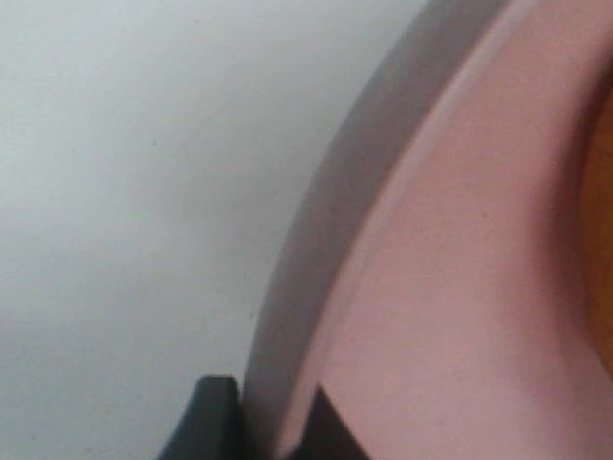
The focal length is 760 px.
camera depth of the point at (541, 414) (m): 0.14
lens-to-point at (54, 450) distance (m): 0.23
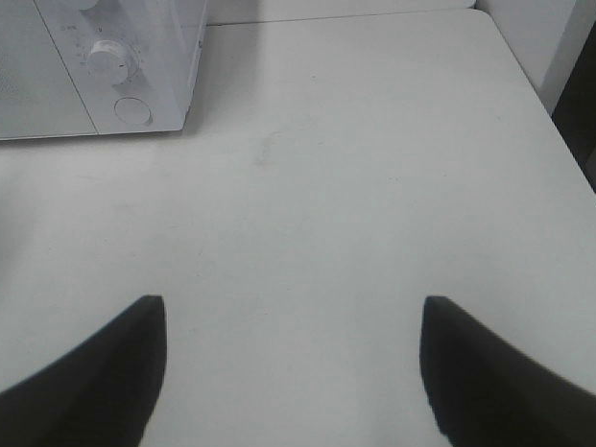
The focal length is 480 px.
camera depth of the point at (417, 156) (m): 0.50
lens-to-point at (500, 88) distance (m): 0.56
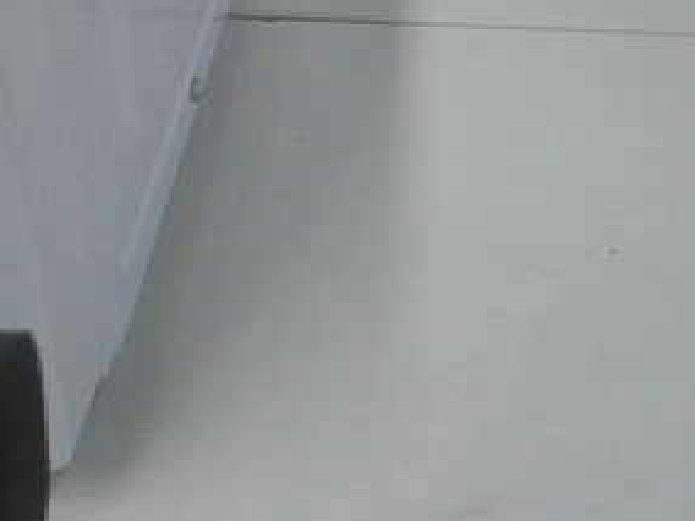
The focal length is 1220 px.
camera depth of the point at (267, 184) (m): 0.43
lens-to-point at (152, 368) distance (m): 0.36
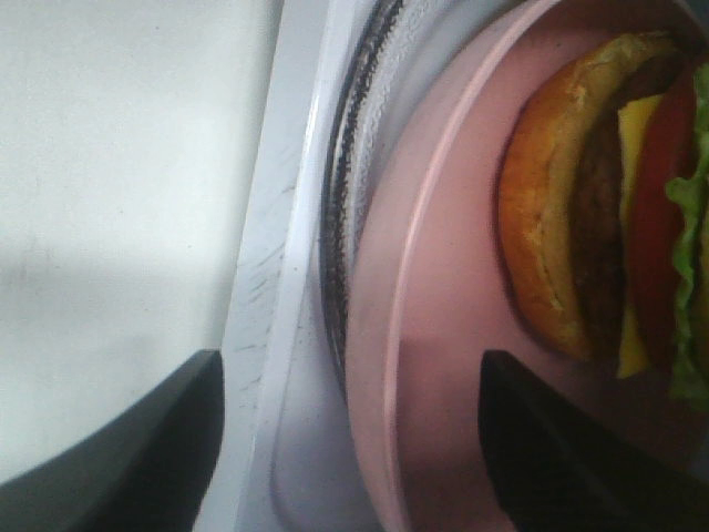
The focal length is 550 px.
camera depth of the point at (455, 303) (m): 0.18
lens-to-point at (461, 262) distance (m): 0.17
